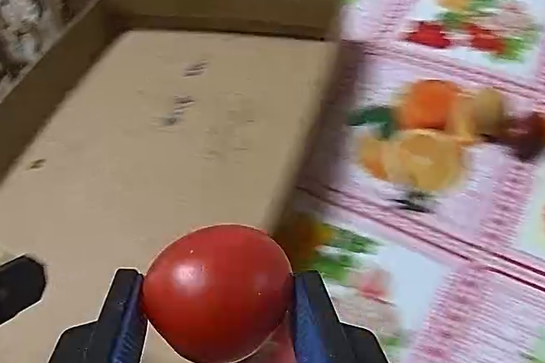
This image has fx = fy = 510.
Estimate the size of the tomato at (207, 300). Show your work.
Real size ≈ 3.3 cm
Edge pixels: (165, 339), (274, 242)
Apparent size = √((274 - 165)² + (339 - 242)²) = 146 px
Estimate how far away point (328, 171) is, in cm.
27.2
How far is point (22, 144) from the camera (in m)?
0.345
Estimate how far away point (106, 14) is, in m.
0.409
